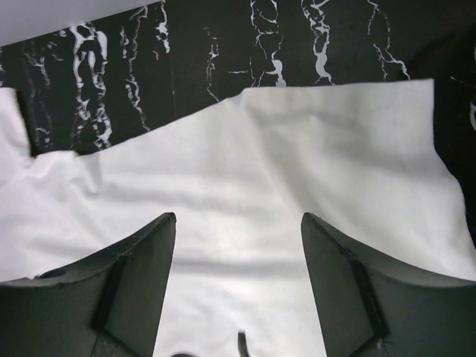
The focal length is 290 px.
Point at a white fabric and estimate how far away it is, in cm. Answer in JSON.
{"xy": [344, 154], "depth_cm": 22.2}
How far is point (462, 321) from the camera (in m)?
0.047
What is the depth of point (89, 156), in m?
0.285
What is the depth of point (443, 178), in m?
0.204
